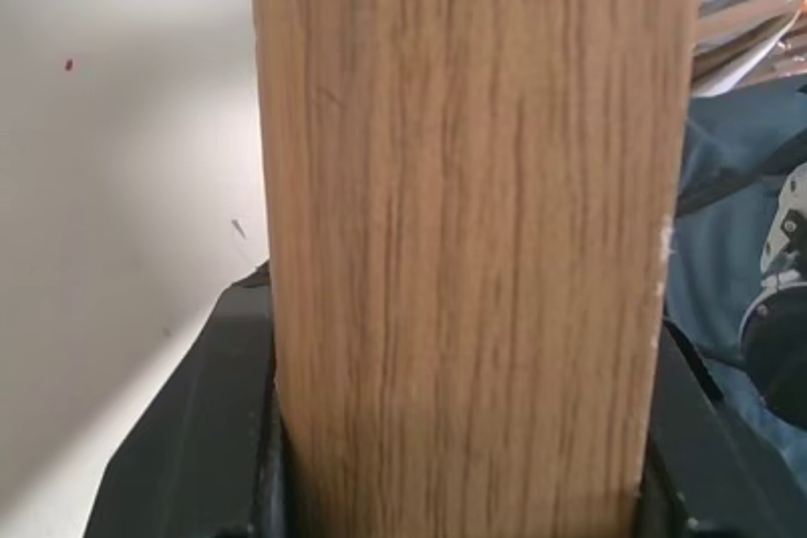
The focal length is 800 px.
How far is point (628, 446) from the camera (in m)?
0.061
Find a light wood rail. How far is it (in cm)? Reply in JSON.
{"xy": [475, 192], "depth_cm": 5.7}
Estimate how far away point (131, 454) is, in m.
0.063
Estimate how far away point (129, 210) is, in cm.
22.9
